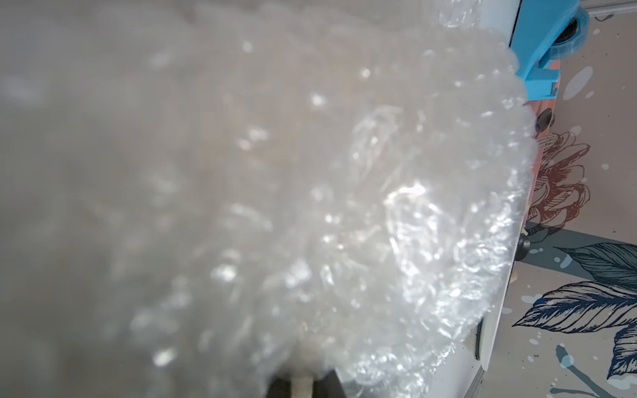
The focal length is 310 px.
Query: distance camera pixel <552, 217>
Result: 693 millimetres
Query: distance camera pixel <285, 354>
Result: 79 millimetres
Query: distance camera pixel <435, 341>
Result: 105 millimetres
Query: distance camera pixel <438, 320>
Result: 102 millimetres
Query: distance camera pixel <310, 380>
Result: 82 millimetres
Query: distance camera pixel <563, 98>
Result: 690 millimetres
